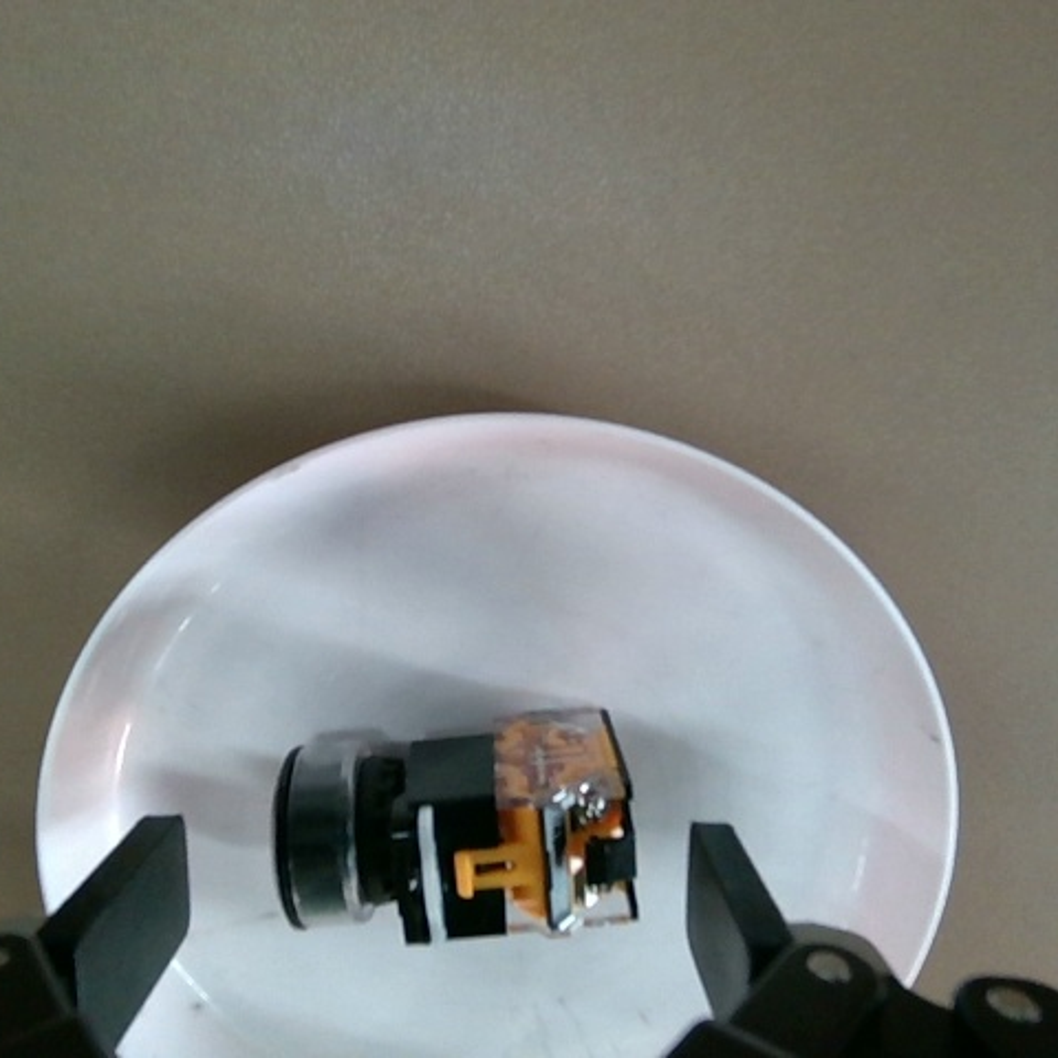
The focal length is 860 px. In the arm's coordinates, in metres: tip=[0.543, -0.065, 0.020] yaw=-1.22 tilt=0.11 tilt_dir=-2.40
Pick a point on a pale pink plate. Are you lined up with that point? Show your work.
Pale pink plate: pixel (519, 574)
Spot straight below the gripper: (445, 843)
Gap right in the image ≈ 0.016 m
Gap up in the image ≈ 0.049 m
Image right, in the arm's axes = (cos(yaw), sin(yaw)) = (cos(-1.22), sin(-1.22)) = (0.344, -0.939)
Image up, in the arm's axes = (-sin(yaw), cos(yaw)) = (0.939, 0.344)
Move = gap right × image right + gap up × image up = 0.016 × (0.344, -0.939) + 0.049 × (0.939, 0.344) = (0.052, 0.002) m
Target = tip + move = (0.543, -0.065) + (0.052, 0.002) = (0.595, -0.063) m
Length of the move = √(0.052² + 0.002²) = 0.052 m
Lined up (within 0.02 m)? 0.052 ≥ 0.02, so no
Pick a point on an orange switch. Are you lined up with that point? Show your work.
Orange switch: pixel (521, 862)
Spot straight below the gripper: (445, 843)
Gap right in the image ≈ 0.014 m
Gap up in the image ≈ 0.002 m
Image right, in the arm's axes = (cos(yaw), sin(yaw)) = (cos(-1.22), sin(-1.22)) = (0.344, -0.939)
Image up, in the arm's axes = (-sin(yaw), cos(yaw)) = (0.939, 0.344)
Move = gap right × image right + gap up × image up = 0.014 × (0.344, -0.939) + 0.002 × (0.939, 0.344) = (0.007, -0.012) m
Target = tip + move = (0.543, -0.065) + (0.007, -0.012) = (0.550, -0.077) m
Length of the move = √(0.007² + (-0.012)²) = 0.014 m
Lined up (within 0.02 m)? 0.014 < 0.02, so yes
